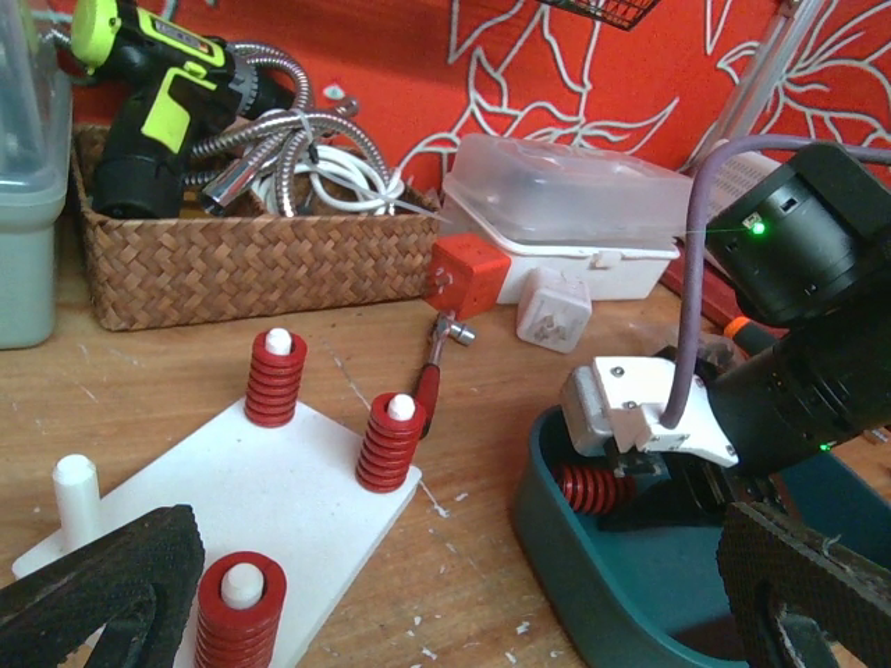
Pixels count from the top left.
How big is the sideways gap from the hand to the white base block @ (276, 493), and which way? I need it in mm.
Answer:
97 mm to the left
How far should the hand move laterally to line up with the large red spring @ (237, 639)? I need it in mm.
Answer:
76 mm to the left
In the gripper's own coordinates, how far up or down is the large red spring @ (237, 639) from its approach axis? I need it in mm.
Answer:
101 mm down
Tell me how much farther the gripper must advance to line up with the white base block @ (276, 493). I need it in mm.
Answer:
151 mm
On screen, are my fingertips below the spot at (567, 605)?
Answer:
no
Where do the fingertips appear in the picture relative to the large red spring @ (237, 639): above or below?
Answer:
above
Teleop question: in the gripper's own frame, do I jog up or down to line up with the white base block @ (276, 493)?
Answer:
down
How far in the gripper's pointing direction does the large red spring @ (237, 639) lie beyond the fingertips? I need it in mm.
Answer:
50 mm
